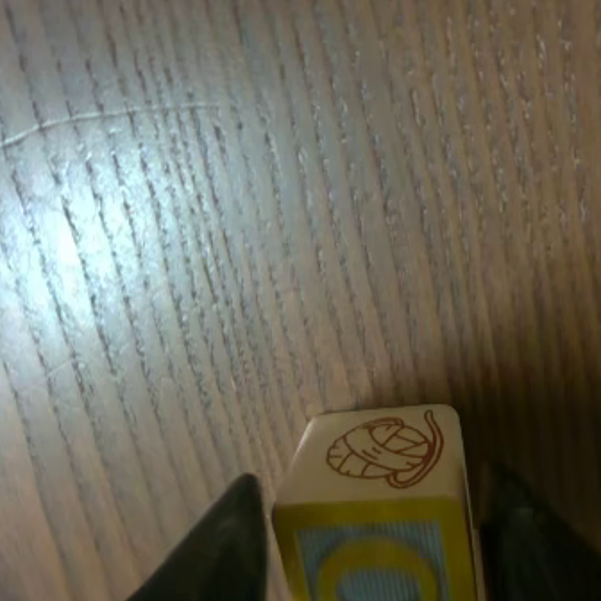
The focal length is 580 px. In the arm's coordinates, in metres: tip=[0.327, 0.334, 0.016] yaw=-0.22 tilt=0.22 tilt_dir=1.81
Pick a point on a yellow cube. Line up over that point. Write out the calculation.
Yellow cube: pixel (371, 507)
Where the gripper would land: (354, 517)
Gap right in the image ≈ 0.004 m
Gap up in the image ≈ 0.009 m
Image right, in the arm's axes = (cos(yaw), sin(yaw)) = (cos(-0.22), sin(-0.22)) = (0.976, -0.218)
Image up, in the arm's axes = (-sin(yaw), cos(yaw)) = (0.218, 0.976)
Move = gap right · image right + gap up · image up = 0.004 · (0.976, -0.218) + 0.009 · (0.218, 0.976) = (0.006, 0.008) m
Goal = tip + move = (0.327, 0.334) + (0.006, 0.008) = (0.333, 0.342) m
Distance to move = √(0.006² + 0.008²) = 0.010 m
Lined up already (within 0.02 m)? 0.010 < 0.02, so yes
